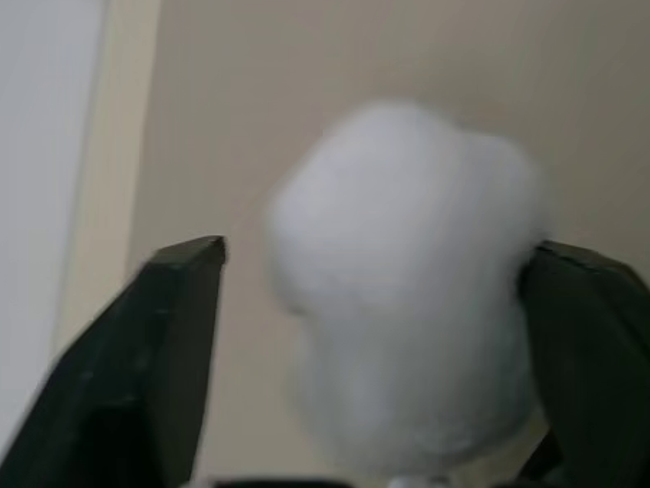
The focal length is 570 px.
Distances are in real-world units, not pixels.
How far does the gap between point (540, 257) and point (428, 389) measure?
27 millimetres

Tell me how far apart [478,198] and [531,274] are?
15 mm

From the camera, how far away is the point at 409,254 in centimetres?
8.7

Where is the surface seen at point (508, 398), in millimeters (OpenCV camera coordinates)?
(29, 25, 92)

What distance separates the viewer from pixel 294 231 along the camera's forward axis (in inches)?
3.80

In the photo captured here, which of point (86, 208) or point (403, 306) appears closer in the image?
point (403, 306)

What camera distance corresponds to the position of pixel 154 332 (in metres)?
0.068

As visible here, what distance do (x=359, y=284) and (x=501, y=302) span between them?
0.023m

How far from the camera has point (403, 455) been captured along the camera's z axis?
93 millimetres

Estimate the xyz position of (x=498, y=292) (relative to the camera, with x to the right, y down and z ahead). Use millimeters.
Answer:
(27, 7, 90)

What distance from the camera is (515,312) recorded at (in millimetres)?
92

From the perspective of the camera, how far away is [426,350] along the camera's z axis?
89 mm

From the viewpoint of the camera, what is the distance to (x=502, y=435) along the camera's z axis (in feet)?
0.307

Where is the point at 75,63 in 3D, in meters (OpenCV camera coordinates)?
(-0.224, -0.162, 0.497)

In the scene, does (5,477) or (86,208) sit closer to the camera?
(5,477)

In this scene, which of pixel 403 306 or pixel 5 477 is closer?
pixel 5 477

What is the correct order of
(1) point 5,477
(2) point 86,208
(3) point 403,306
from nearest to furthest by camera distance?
1. (1) point 5,477
2. (3) point 403,306
3. (2) point 86,208

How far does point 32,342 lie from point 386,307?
486 mm

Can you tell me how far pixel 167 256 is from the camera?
86mm

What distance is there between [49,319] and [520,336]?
493 mm

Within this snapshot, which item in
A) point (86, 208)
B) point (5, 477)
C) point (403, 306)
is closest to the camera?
point (5, 477)

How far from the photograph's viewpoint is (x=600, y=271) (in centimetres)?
7.8

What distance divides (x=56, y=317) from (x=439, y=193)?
49.1cm
